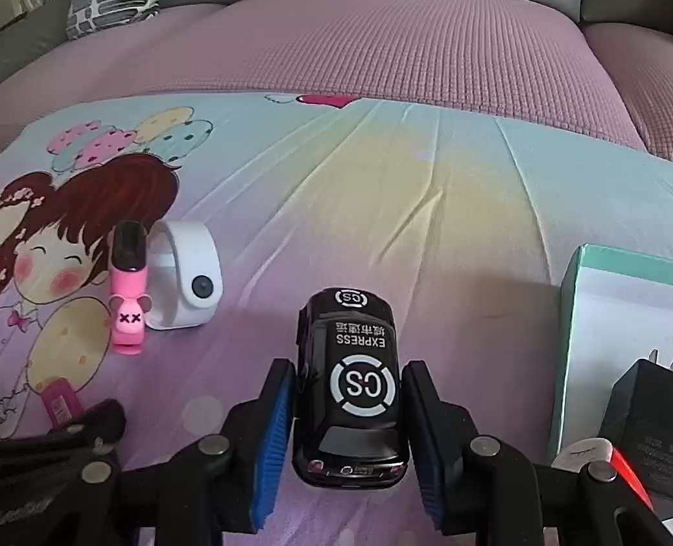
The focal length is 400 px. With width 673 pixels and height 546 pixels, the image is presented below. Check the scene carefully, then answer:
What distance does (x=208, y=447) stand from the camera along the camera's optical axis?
0.08 meters

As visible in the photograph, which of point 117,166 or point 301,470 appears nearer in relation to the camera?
point 301,470

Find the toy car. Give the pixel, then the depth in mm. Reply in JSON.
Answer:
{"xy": [351, 389], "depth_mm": 102}

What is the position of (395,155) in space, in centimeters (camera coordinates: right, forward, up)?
(3.7, 24.0, 7.3)

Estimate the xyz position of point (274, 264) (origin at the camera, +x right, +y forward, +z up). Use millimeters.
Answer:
(-31, 197, 4)

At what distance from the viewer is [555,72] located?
0.34 m

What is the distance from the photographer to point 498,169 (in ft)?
0.73

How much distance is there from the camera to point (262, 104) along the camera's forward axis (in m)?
0.31

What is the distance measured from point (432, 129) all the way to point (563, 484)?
0.24m

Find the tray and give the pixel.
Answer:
(574, 321)

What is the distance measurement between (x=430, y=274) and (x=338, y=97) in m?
0.20

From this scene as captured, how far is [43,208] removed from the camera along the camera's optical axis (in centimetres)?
26.3

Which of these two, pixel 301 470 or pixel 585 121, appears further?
pixel 585 121

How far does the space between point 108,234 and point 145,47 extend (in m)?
0.55

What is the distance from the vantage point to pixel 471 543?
111mm

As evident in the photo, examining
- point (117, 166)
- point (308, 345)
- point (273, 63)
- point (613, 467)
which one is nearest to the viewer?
point (613, 467)

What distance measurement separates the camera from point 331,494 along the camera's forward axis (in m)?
0.13

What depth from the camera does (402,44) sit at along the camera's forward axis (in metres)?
0.38

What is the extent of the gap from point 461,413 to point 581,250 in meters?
0.10
